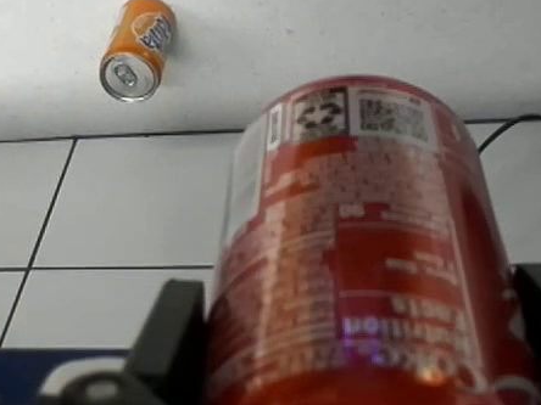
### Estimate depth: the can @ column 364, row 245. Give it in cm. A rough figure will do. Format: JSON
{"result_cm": 14}

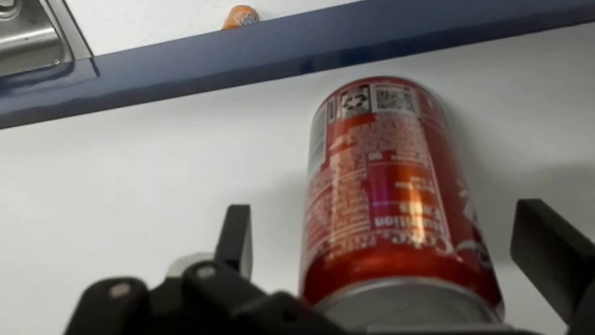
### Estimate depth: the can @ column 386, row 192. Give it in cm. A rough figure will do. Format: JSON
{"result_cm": 15}

